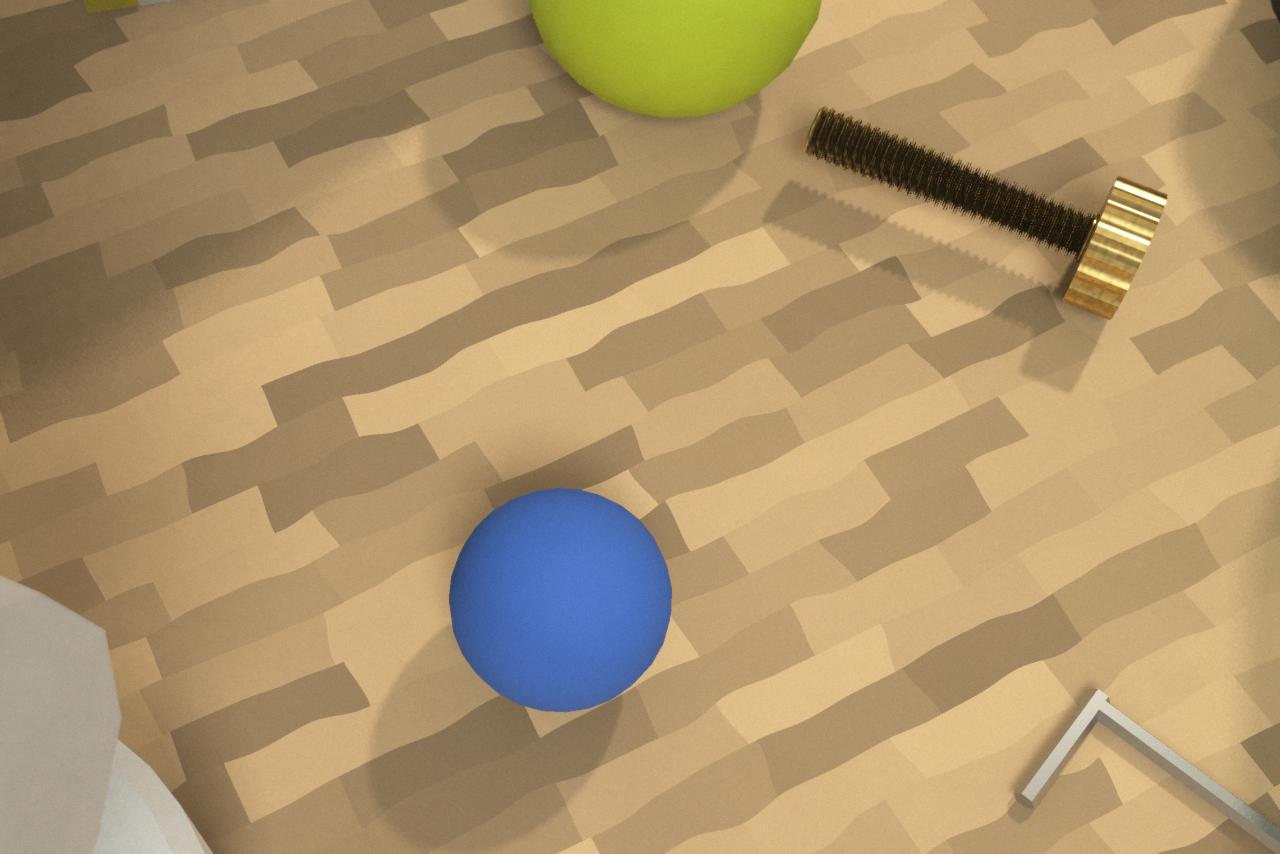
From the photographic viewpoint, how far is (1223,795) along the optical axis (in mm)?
286

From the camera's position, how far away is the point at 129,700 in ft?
0.947

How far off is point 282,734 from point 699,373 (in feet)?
0.368

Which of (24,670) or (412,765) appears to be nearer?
(24,670)

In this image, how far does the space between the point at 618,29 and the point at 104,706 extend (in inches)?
7.88

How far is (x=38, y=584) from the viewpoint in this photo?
0.299 metres

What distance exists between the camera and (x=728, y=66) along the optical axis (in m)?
0.331

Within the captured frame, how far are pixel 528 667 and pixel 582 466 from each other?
0.063 meters

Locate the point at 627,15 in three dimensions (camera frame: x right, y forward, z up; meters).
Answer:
(-0.003, 0.322, 0.084)

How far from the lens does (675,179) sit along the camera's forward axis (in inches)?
14.07

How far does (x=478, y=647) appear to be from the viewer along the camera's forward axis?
268 millimetres

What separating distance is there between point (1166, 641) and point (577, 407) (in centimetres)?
12.6

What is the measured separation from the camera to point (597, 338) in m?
0.334

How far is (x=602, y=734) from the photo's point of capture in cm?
29.0

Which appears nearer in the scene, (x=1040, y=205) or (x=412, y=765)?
(x=412, y=765)

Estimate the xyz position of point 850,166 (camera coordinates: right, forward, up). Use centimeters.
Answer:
(4.6, 34.6, 5.7)

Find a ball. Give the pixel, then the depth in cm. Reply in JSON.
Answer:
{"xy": [560, 600], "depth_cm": 26.2}

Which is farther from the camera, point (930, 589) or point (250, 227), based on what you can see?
point (250, 227)
